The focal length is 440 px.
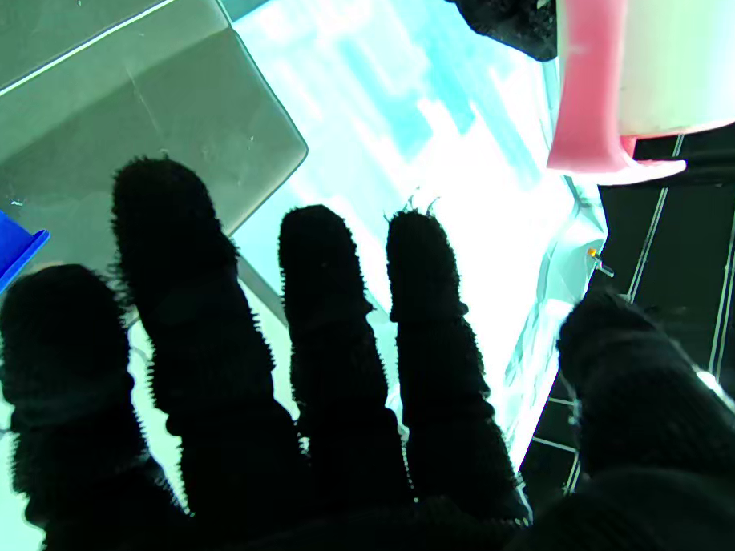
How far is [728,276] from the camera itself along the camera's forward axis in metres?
2.524

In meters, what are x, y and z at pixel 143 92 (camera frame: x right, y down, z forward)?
(-0.221, -0.182, 0.446)

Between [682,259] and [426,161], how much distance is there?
2745 millimetres

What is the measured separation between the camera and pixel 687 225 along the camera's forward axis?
2.766m

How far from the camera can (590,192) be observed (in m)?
1.187

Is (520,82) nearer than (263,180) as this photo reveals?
No

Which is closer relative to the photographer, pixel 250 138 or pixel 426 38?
pixel 250 138

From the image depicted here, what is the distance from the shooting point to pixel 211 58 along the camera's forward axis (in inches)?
19.31

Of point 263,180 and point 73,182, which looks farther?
point 263,180

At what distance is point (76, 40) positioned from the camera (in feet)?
1.353

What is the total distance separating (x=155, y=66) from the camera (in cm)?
45.4

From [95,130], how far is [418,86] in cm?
47.4

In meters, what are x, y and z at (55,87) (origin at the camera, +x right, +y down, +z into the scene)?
(-0.277, -0.167, 0.401)

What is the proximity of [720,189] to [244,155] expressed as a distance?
11.138 feet

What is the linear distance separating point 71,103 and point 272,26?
9.85 inches

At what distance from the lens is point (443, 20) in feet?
2.565

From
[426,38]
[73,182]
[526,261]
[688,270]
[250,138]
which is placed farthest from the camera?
[688,270]

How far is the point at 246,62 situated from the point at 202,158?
0.436 feet

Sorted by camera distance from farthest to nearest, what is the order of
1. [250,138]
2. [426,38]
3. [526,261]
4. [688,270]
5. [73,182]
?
[688,270] > [526,261] > [426,38] > [250,138] > [73,182]

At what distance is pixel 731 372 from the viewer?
2308 mm

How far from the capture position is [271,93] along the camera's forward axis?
531 mm

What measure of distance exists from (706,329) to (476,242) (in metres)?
2.432

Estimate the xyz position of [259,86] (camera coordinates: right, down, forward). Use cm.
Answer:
(-12.6, -22.1, 52.3)
